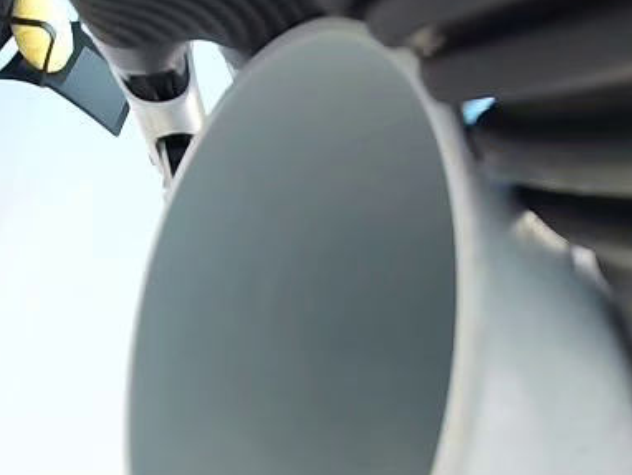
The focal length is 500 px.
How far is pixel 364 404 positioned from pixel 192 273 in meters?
0.05

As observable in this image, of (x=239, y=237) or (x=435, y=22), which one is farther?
(x=239, y=237)

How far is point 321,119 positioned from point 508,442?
7.2cm

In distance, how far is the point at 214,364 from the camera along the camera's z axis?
128 mm

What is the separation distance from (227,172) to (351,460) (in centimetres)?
7.4

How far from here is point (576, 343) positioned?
68 mm

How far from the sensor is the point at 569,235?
0.07m

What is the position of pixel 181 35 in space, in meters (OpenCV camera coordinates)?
(-0.029, -0.044, 0.109)

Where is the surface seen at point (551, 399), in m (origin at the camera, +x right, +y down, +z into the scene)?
(0.031, 0.021, 0.065)

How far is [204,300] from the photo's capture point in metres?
0.13

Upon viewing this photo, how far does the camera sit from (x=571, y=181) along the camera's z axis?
57 millimetres

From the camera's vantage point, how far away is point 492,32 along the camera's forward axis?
0.06 meters

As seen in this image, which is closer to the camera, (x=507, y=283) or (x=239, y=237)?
(x=507, y=283)

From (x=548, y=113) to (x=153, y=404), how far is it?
107 mm

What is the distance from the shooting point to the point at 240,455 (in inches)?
4.74

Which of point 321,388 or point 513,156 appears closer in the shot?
point 513,156

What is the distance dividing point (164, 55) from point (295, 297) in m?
0.07

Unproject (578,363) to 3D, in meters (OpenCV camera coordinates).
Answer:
(0.036, 0.017, 0.068)

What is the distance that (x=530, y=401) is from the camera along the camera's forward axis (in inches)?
2.47

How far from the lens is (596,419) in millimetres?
70

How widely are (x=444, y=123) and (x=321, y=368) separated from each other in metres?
0.08
